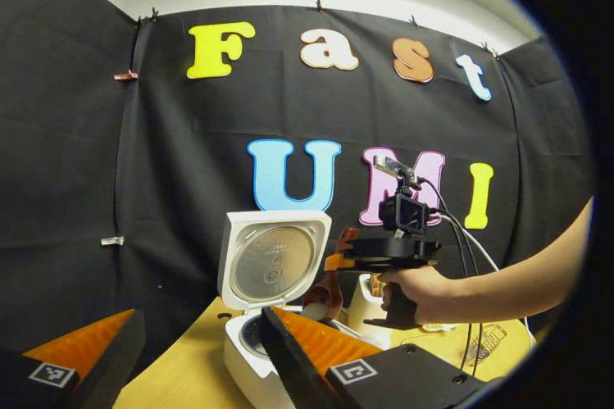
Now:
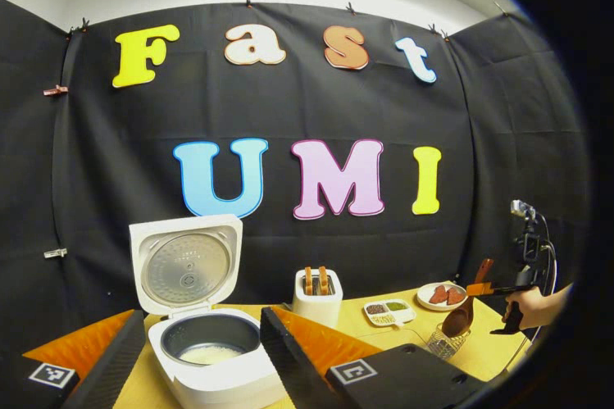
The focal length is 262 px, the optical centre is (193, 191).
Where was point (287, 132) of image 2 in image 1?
[358, 137]
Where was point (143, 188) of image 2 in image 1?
[213, 181]
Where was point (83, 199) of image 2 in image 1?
[147, 188]
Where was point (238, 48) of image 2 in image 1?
[312, 51]
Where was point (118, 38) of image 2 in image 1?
[192, 31]
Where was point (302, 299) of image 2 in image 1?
[368, 300]
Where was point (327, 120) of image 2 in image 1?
[396, 129]
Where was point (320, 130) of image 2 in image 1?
[389, 138]
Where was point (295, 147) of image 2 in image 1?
[366, 153]
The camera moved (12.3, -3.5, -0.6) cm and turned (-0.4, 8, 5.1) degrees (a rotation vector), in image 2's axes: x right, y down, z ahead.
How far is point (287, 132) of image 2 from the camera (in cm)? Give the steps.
Same point in image 1: (358, 137)
Lens distortion: too large to triangulate
Estimated depth: about 86.2 cm
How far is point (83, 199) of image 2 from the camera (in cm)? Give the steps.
Same point in image 1: (147, 188)
Lens distortion: too large to triangulate
Estimated depth: about 99.1 cm
